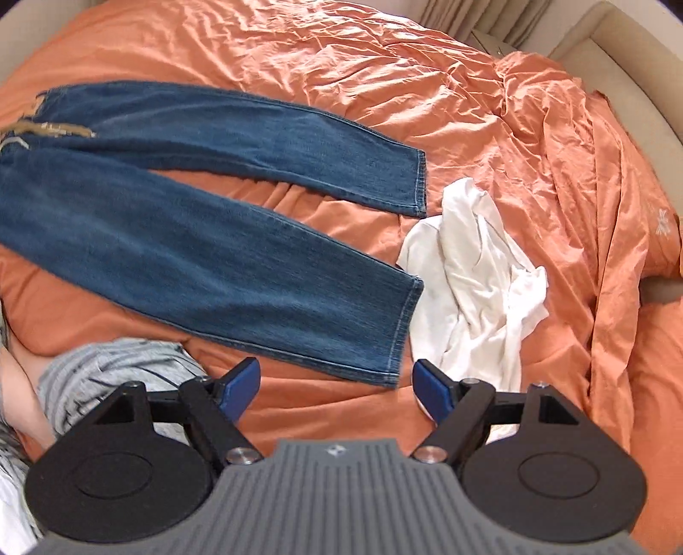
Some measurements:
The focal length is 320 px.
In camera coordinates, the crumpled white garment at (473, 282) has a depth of 43.7 cm.
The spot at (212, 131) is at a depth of 48.2 cm.
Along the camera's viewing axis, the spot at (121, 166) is 41.2 cm out.
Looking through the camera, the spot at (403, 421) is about 38.0 cm away.
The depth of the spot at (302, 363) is 37.9 cm.
